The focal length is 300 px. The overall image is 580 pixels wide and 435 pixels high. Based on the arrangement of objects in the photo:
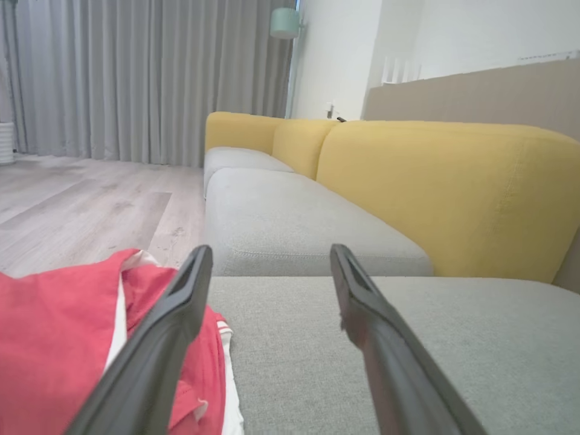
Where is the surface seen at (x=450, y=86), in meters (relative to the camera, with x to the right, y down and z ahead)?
(0.653, -0.533, 1.255)

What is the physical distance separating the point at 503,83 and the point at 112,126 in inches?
135.98

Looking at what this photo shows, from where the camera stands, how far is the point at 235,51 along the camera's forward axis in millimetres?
3300

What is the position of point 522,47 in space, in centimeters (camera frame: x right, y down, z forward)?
(93.7, -68.7, 123.7)

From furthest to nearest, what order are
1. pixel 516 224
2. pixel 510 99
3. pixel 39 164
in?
pixel 39 164, pixel 510 99, pixel 516 224

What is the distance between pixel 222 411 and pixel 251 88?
3.663 metres

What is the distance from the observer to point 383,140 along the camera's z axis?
3.770ft

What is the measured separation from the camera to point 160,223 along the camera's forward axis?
1612mm

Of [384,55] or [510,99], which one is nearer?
[510,99]

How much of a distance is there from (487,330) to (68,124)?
12.721 feet

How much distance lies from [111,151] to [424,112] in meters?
3.198

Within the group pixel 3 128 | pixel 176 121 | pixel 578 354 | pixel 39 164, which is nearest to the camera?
pixel 578 354

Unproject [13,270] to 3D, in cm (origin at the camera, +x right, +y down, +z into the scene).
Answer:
(-100.2, 19.2, 97.1)

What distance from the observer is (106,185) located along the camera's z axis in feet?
7.215

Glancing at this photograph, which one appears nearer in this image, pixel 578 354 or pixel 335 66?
pixel 578 354

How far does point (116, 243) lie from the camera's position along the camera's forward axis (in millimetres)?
1290

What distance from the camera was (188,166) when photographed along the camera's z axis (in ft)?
11.259

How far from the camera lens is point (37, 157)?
2803mm

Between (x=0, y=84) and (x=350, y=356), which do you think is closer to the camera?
(x=350, y=356)

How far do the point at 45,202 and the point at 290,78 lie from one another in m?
2.800

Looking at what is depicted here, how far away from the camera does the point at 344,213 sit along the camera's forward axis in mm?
925

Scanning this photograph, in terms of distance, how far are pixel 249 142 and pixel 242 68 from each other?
1110 mm

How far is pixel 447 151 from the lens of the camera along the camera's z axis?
0.851 m
